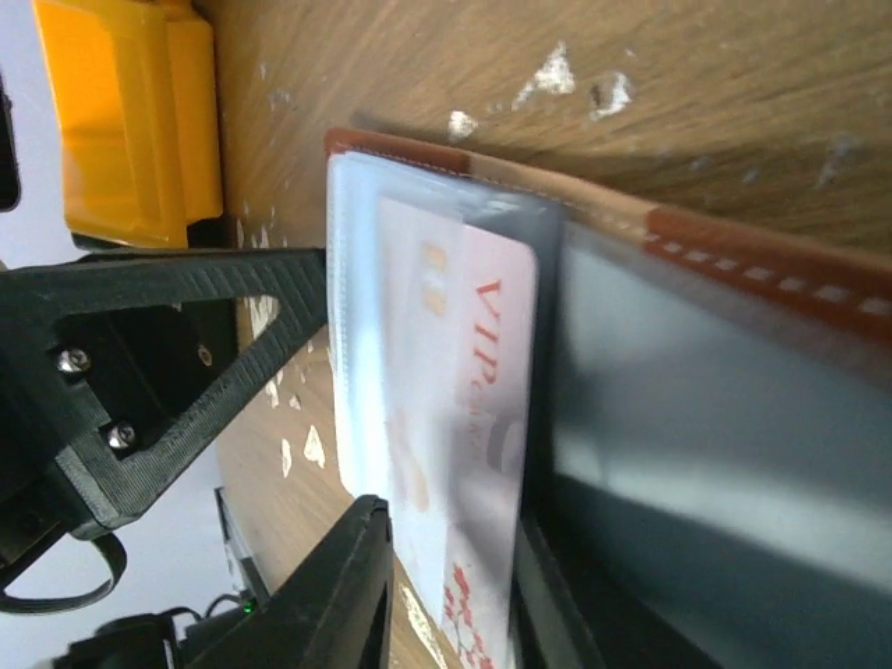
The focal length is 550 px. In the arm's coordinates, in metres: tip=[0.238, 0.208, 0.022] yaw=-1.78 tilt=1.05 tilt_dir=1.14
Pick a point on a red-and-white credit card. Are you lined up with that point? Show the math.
Red-and-white credit card: pixel (467, 404)
Going straight down, the gripper lands at: (458, 521)
Offset right in the image: about 0.003 m
Offset up in the image: about 0.023 m
Image right, in the arm's axes = (cos(yaw), sin(yaw)) = (cos(-1.78), sin(-1.78)) = (-0.208, -0.978)
Image up, in the arm's axes = (-sin(yaw), cos(yaw)) = (0.978, -0.208)
Move = offset right * image right + offset up * image up = 0.003 * (-0.208, -0.978) + 0.023 * (0.978, -0.208) = (0.022, -0.008) m
New position = tip + move = (0.238, 0.208) + (0.022, -0.008) = (0.260, 0.200) m
Length of the move = sqrt(0.022^2 + (-0.008)^2) = 0.023 m
Lined up (within 0.02 m)? 0.023 >= 0.02, so no
